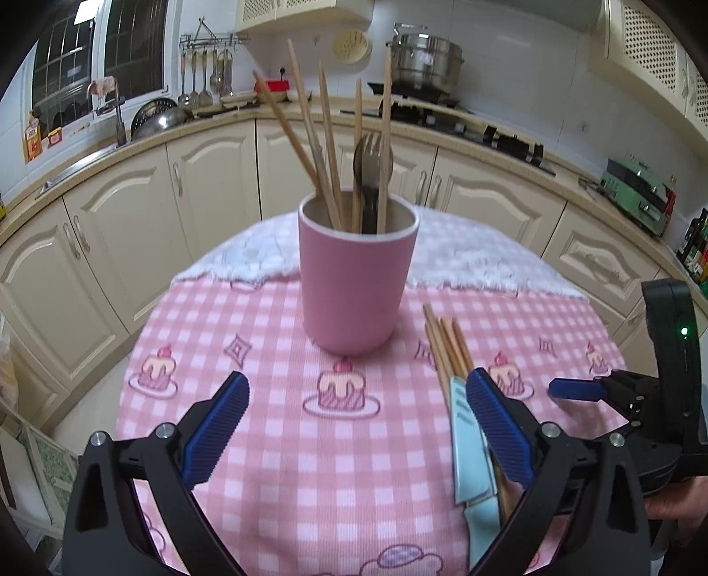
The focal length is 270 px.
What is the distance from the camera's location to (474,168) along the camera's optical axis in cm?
66.3

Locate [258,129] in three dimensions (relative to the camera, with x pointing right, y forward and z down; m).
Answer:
(-0.432, 0.980, -0.736)

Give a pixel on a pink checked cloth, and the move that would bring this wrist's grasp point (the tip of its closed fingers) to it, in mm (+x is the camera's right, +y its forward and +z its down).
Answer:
(275,443), offset (-55, 28, 64)

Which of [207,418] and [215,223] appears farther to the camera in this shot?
[215,223]

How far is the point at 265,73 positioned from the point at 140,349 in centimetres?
193.7

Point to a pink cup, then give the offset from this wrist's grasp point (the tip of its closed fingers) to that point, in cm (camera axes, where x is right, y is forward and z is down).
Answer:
[357,284], offset (0.1, 3.6, -4.2)

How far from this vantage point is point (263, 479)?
0.456 feet

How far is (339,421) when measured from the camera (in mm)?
177

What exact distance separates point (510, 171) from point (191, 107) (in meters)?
1.59

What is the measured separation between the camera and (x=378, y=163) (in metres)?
0.19

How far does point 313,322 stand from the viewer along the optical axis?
0.682ft

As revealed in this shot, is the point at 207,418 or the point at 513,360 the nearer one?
the point at 207,418

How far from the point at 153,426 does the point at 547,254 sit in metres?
0.92

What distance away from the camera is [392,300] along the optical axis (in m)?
0.19

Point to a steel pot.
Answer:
(425, 62)

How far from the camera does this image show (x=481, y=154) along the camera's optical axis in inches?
24.53

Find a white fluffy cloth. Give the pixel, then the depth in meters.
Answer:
(465, 262), 0.326 meters

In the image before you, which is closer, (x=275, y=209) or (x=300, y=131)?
(x=300, y=131)

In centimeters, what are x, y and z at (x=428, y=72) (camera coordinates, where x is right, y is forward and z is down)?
(25.5, 70.5, -80.2)

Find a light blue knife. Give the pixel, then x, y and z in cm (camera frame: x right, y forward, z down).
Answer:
(469,448), at (7.8, 15.5, 10.4)

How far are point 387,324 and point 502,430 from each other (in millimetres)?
138

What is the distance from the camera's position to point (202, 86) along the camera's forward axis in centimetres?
101.5
